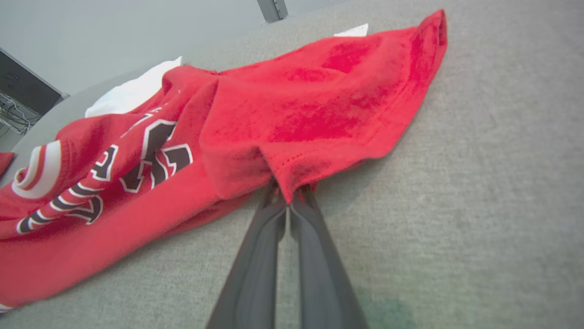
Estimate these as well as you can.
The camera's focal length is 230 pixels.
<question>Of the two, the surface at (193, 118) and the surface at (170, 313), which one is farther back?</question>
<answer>The surface at (193, 118).</answer>
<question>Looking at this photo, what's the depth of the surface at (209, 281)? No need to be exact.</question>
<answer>12 cm.</answer>
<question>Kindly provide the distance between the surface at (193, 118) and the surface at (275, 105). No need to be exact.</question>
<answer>6 cm.</answer>
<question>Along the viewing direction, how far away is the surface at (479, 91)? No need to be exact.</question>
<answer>13 cm.</answer>
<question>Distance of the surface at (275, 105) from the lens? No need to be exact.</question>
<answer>12 cm.</answer>
